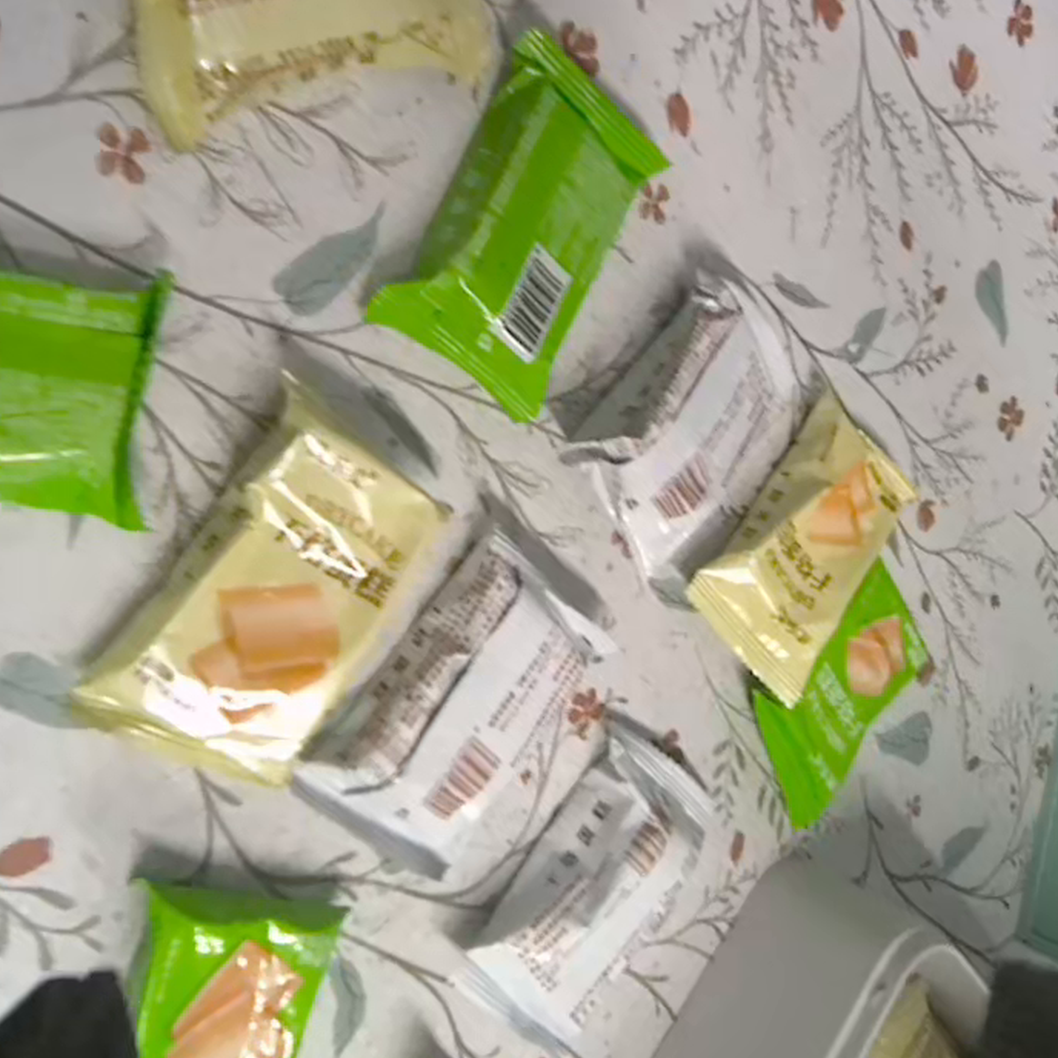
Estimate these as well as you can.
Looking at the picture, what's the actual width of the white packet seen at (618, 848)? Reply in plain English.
About 4.0 cm across.
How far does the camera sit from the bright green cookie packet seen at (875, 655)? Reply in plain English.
Roughly 35.7 cm.
